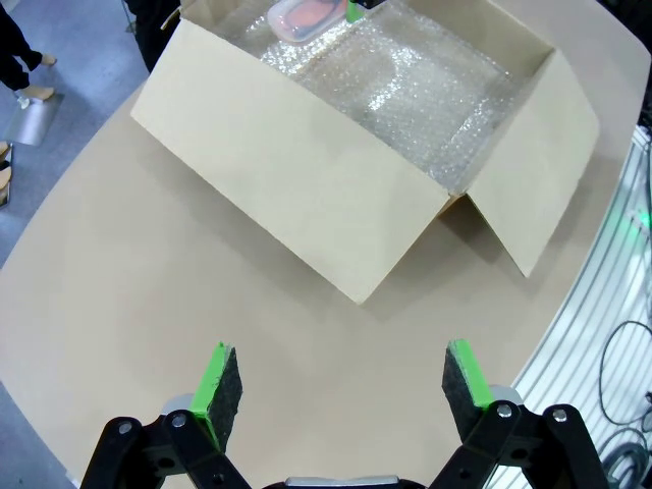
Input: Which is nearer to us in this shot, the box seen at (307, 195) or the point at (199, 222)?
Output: The box seen at (307, 195).
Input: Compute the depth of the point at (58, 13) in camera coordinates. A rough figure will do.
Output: 1416 millimetres.
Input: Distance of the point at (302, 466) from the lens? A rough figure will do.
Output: 346 millimetres.
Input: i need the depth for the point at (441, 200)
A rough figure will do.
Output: 295 millimetres.
